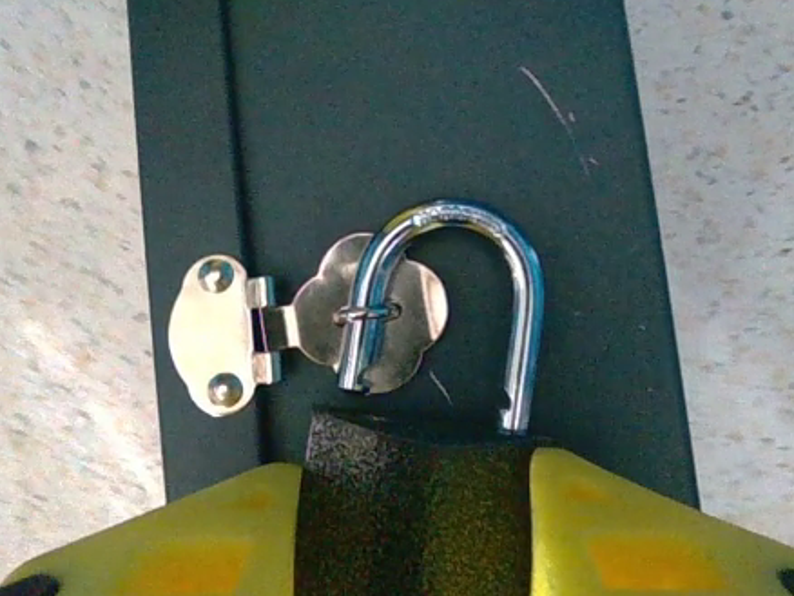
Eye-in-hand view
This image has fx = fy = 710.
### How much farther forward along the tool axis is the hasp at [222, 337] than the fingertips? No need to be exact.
2 centimeters.

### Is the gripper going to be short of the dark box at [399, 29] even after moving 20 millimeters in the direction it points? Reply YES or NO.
YES.

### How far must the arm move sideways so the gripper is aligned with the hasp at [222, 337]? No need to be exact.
3 centimeters left.

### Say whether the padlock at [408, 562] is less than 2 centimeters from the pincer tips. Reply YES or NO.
YES.

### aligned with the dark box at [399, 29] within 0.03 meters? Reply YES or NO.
NO.

